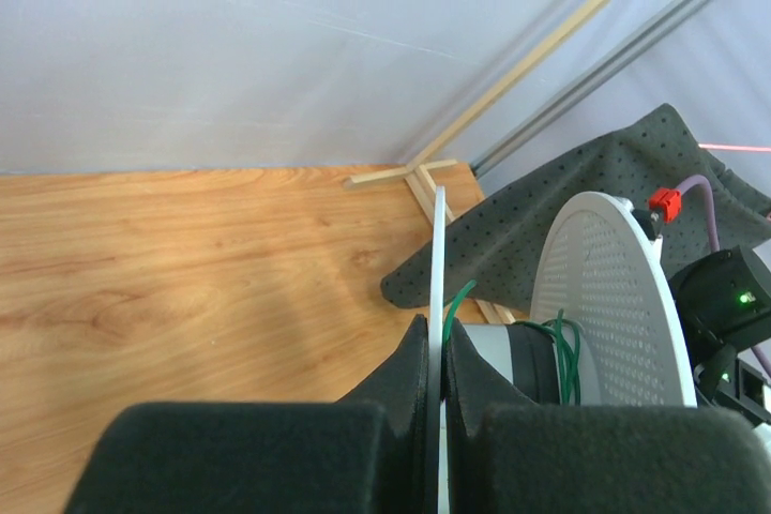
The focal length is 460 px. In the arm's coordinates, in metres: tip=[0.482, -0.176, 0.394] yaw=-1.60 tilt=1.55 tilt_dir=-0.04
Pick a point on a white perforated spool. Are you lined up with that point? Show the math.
White perforated spool: pixel (601, 281)
Where the gripper would land if lowered straight down: (162, 496)
Gap right in the image ≈ 0.050 m
Gap up in the image ≈ 0.021 m
Image right, in the arm's axes = (cos(yaw), sin(yaw)) = (cos(-1.60), sin(-1.60)) = (-0.029, -1.000)
Image up, in the arm's axes = (-sin(yaw), cos(yaw)) = (1.000, -0.029)
Move = gap right × image right + gap up × image up = 0.050 × (-0.029, -1.000) + 0.021 × (1.000, -0.029) = (0.020, -0.051) m
New position = tip + move = (0.482, -0.176) + (0.020, -0.051) = (0.502, -0.227) m
Length of the move = √(0.020² + (-0.051)²) = 0.055 m
Lined up (within 0.02 m)? 0.055 ≥ 0.02, so no
